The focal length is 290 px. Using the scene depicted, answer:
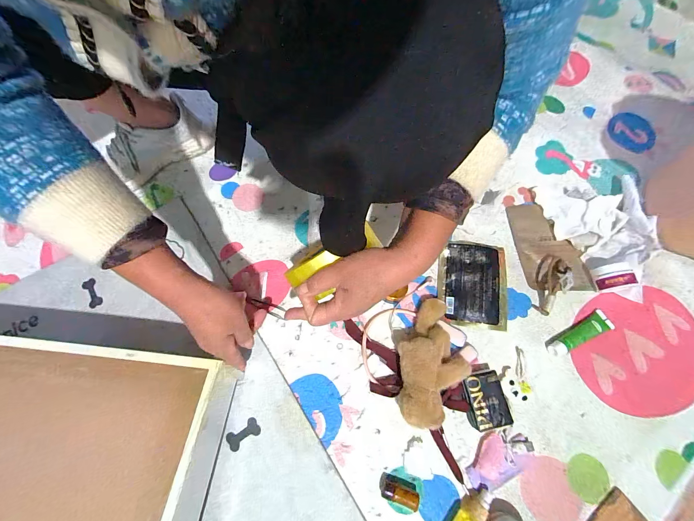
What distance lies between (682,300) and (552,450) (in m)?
0.375

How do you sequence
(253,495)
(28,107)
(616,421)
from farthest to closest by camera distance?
(616,421) > (253,495) > (28,107)

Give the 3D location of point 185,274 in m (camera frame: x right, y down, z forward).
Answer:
(-0.166, 0.014, 0.302)

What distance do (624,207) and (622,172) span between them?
95 millimetres

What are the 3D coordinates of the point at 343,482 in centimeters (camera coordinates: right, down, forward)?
(-0.5, 30.4, 40.2)

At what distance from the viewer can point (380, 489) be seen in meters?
0.397

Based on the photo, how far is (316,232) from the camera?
1.633 feet

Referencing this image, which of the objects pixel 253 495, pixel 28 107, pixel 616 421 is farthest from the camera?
pixel 616 421

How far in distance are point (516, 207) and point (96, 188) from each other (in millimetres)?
648

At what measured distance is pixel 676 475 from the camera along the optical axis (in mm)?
408

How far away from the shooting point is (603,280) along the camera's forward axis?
490mm

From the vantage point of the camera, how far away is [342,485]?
40.1 cm

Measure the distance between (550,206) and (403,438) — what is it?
0.494 meters

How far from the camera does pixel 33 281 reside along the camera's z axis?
0.511 meters

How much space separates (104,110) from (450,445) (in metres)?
0.710

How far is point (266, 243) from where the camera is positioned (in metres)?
0.541

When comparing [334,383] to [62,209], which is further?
[334,383]

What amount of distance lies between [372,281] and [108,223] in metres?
0.249

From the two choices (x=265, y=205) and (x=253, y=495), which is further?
(x=265, y=205)

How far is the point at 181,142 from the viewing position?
0.574m

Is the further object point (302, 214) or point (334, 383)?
point (302, 214)

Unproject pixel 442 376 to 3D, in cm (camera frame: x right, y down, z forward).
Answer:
(13.3, 16.0, 40.6)

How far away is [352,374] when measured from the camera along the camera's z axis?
0.456 metres
